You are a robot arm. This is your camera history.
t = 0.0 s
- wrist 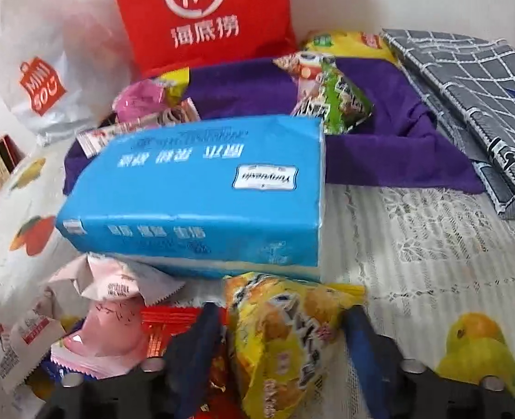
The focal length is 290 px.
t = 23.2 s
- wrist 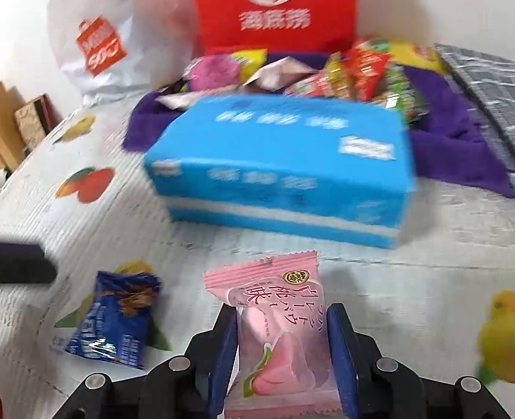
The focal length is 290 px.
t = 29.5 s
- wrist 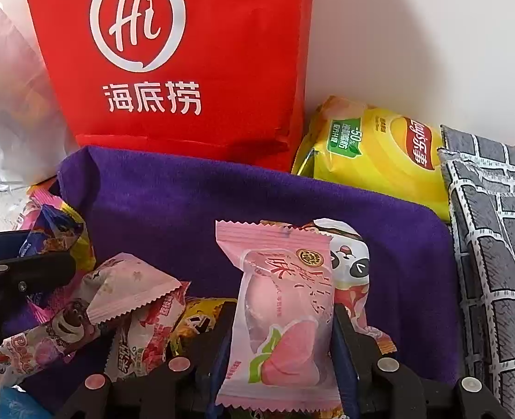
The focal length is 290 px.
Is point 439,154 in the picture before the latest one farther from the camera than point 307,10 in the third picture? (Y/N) Y
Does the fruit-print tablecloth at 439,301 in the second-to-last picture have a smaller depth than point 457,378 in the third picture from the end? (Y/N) N
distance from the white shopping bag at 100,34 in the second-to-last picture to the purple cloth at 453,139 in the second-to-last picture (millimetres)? 485 mm
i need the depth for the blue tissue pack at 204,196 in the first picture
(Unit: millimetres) 124 mm
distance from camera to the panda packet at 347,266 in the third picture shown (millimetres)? 135 mm
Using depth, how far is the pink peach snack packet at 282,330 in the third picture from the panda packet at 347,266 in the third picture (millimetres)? 56 mm
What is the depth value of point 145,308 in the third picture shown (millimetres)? 136 mm
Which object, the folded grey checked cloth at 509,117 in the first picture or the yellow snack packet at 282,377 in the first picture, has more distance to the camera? the folded grey checked cloth
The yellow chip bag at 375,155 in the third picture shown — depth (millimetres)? 217 mm
